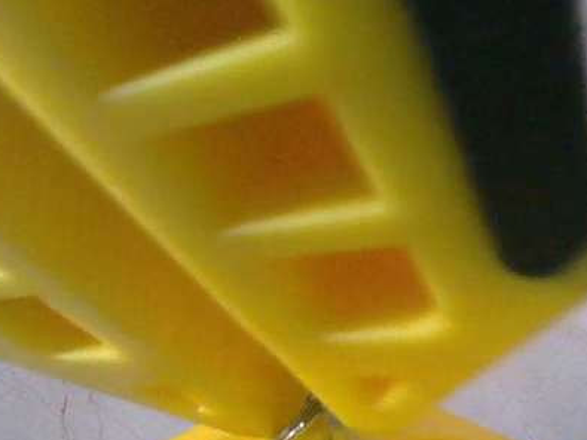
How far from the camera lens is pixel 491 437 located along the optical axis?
71 mm

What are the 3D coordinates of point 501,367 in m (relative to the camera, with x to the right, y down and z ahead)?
(0.099, 0.070, 0.274)

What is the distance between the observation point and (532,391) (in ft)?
0.894

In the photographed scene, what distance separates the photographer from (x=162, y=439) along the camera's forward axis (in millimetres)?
204

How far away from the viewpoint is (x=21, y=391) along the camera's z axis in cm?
19.6

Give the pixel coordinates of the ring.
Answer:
(296, 425)

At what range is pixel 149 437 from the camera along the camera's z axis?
0.203 m

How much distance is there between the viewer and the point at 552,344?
29.3cm

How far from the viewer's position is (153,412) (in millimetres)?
208

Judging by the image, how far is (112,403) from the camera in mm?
204
